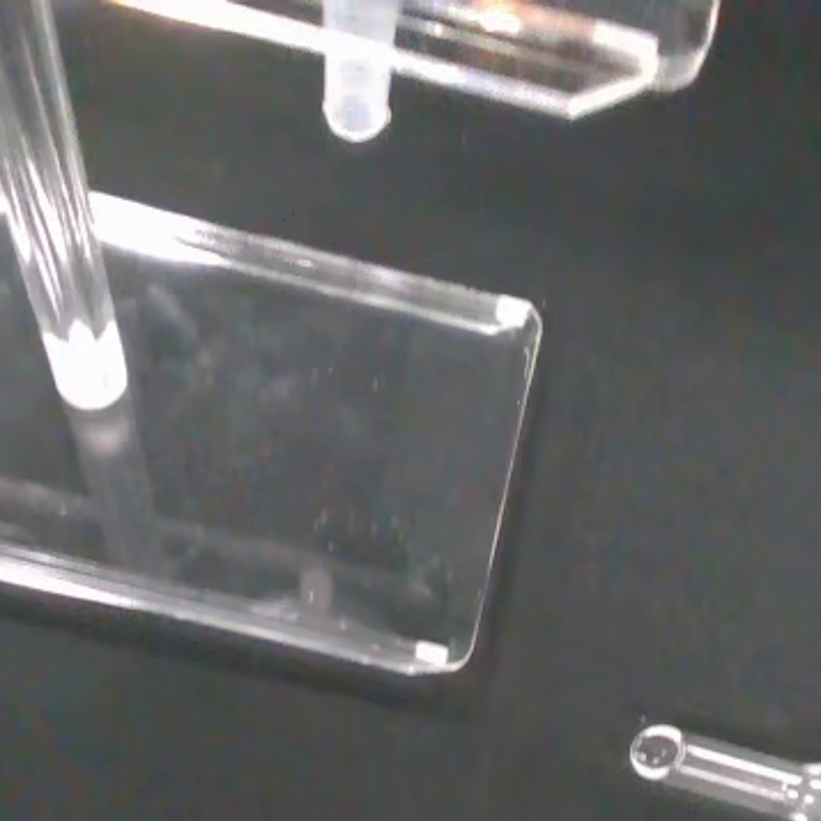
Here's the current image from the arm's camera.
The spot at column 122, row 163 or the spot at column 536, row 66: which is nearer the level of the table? spot at column 122, row 163
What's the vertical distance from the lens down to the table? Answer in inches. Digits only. 11.9
